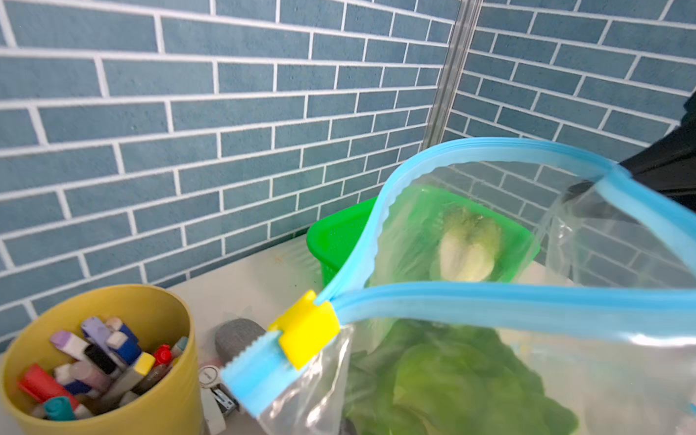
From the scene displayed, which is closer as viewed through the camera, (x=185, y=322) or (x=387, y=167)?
(x=185, y=322)

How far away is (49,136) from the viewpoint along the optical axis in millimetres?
320

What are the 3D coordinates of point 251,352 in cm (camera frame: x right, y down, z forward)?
(-2.5, 3.3, 8.2)

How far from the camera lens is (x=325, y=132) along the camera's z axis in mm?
605

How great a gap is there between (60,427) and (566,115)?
2.788ft

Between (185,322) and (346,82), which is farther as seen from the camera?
(346,82)

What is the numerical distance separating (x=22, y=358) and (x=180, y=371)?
107 mm

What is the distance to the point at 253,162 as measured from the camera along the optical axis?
517mm

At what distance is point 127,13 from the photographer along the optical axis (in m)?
0.33

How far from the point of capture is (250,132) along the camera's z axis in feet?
1.61

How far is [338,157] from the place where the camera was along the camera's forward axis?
2.180ft

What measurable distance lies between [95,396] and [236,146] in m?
0.33

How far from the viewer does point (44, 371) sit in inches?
8.94

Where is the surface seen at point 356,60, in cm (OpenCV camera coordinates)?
(1.1, -25.1, 58.3)

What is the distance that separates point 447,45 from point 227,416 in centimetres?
79.7

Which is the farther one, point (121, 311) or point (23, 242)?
point (23, 242)

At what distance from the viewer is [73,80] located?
0.32 meters
